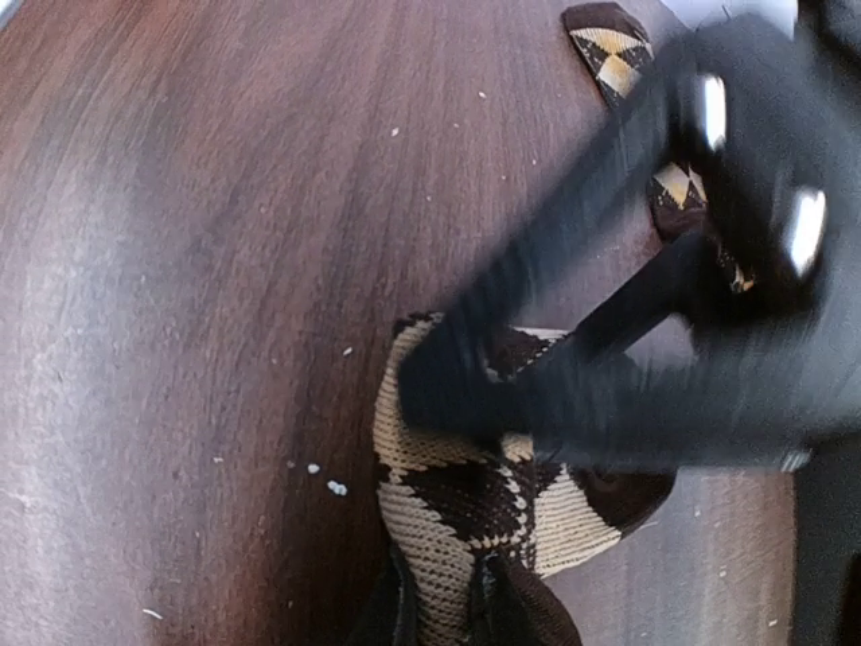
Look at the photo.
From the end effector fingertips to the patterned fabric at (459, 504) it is 23 mm.
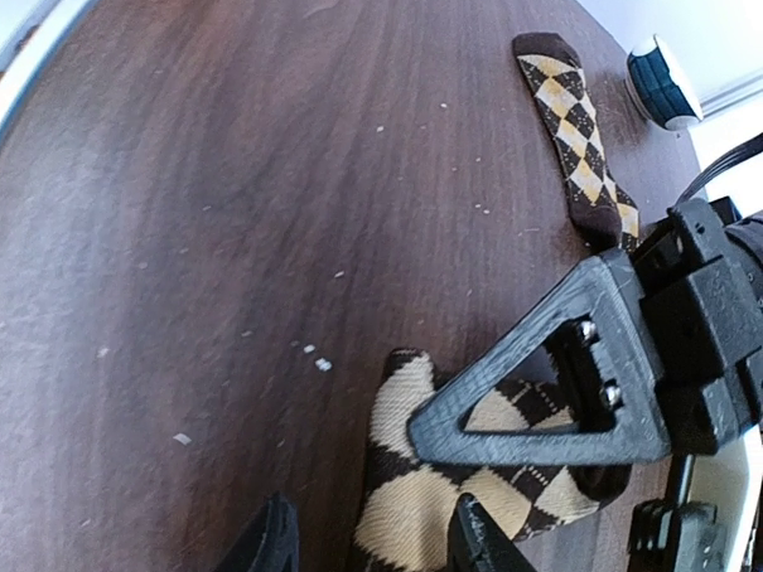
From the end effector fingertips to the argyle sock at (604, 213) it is 225 mm.
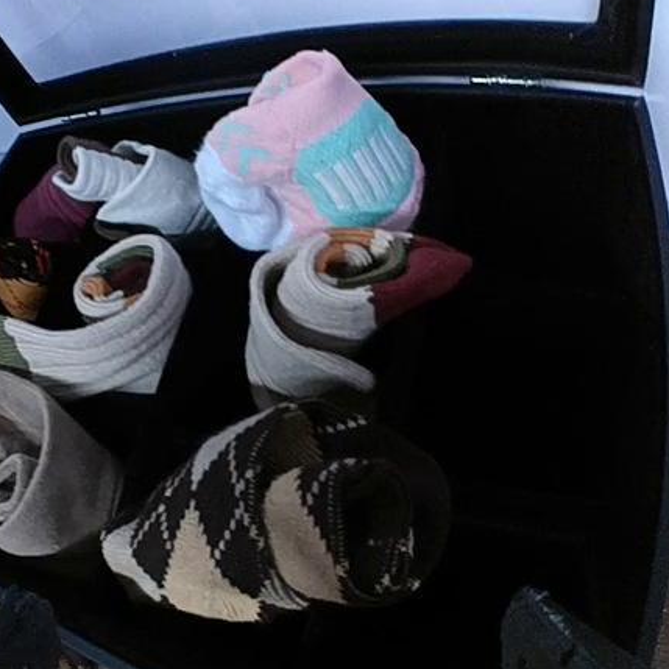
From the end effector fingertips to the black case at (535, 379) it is 124 mm.
